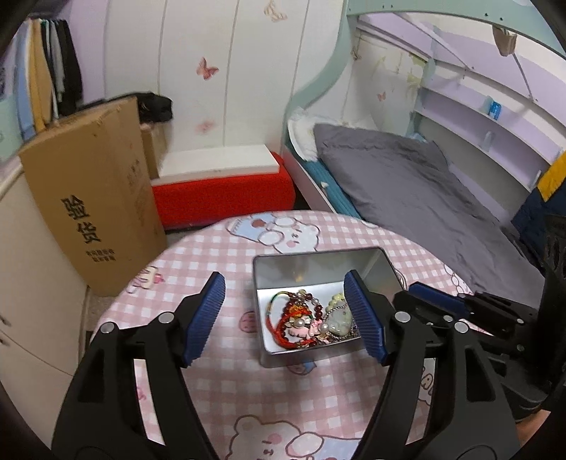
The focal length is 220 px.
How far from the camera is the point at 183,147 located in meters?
1.182

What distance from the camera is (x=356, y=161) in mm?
1015

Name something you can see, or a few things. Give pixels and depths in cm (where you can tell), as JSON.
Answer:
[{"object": "grey duvet", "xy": [406, 184], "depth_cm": 93.5}, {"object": "tall cardboard box", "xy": [88, 198]}, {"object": "silver metal tin", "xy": [283, 264], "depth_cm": 21.2}, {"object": "white board", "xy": [221, 160], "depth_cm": 112.1}, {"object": "round pink checked table", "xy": [212, 389], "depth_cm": 14.8}]

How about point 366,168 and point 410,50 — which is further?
point 410,50

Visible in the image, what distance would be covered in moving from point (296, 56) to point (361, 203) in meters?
0.932

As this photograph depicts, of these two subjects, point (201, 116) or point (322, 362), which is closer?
point (322, 362)

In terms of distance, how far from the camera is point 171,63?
2.721ft

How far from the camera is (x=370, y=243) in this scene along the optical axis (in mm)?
323

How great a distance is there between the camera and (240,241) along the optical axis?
0.294 m

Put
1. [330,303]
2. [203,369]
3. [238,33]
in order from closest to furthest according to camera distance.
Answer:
[203,369], [330,303], [238,33]

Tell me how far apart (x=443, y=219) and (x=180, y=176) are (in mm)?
1232

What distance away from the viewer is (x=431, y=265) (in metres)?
0.302

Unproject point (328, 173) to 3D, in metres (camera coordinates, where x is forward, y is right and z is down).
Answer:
(1.039, 0.216, -0.217)

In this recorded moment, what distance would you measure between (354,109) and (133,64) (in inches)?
56.81

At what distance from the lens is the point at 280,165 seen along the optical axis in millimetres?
1259

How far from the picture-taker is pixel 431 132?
143.9 cm

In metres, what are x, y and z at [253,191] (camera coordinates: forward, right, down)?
(1.131, -0.163, -0.140)

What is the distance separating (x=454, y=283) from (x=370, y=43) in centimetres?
150.9
